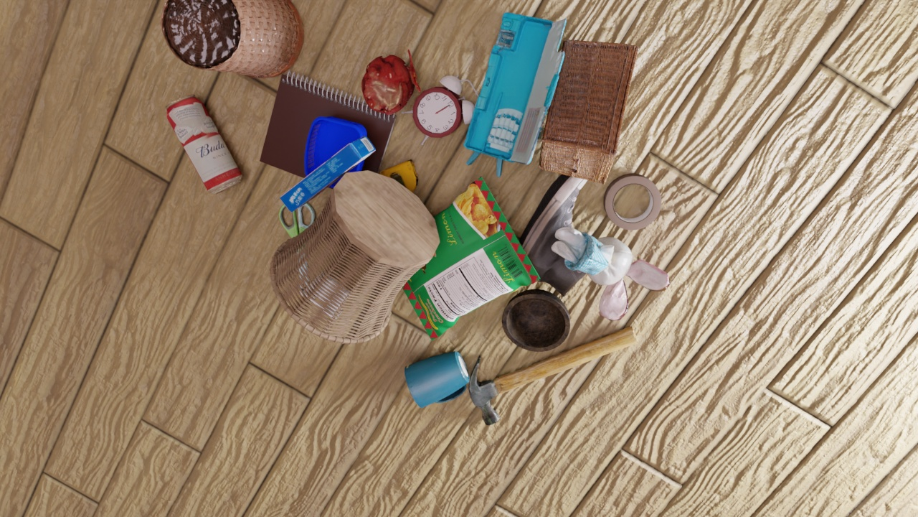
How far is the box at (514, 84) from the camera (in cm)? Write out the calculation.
Opposite edges: (545, 20), (497, 175)
Actual span: about 25.6 cm
Apparent span = sqrt((545 - 497)^2 + (175 - 20)^2) = 162 px
Focal length: about 660 px
Depth = focal length * actual span / apparent span = 660 * 25.6 / 162 = 104.3 cm
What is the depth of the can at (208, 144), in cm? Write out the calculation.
Opposite edges: (179, 100), (228, 188)
Actual span: about 17.9 cm
Apparent span = sqrt((228 - 179)^2 + (188 - 100)^2) = 101 px
Depth = focal length * actual span / apparent span = 660 * 17.9 / 101 = 117.0 cm
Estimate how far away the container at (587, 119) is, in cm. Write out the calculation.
Opposite edges: (601, 42), (573, 177)
Actual span: about 21.5 cm
Apparent span = sqrt((601 - 573)^2 + (177 - 42)^2) = 138 px
Depth = focal length * actual span / apparent span = 660 * 21.5 / 138 = 102.8 cm
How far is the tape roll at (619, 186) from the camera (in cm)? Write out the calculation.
Opposite edges: (603, 201), (661, 201)
Actual span: about 9.9 cm
Apparent span = 661 - 603 = 58 px
Depth = focal length * actual span / apparent span = 660 * 9.9 / 58 = 112.7 cm
